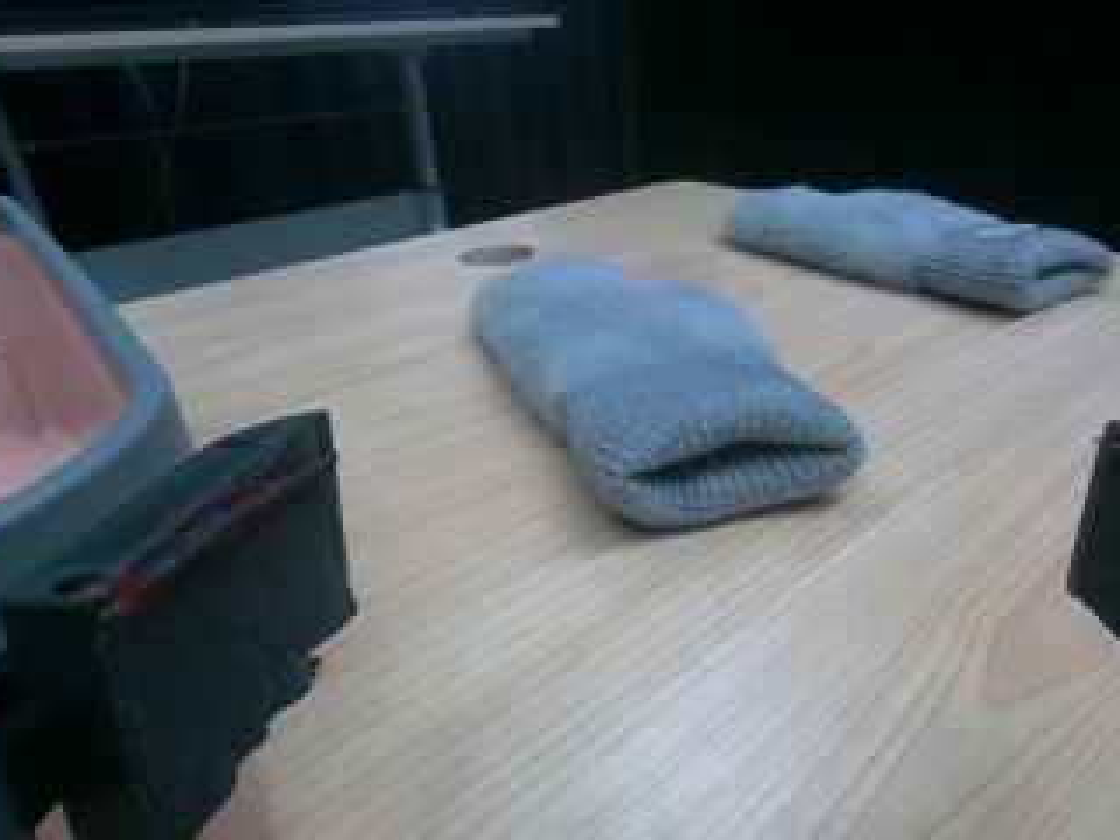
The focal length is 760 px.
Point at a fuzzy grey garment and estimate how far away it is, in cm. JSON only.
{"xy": [901, 239], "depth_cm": 39.5}
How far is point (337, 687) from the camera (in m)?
0.17
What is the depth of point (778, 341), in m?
0.34
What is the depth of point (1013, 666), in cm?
17.0
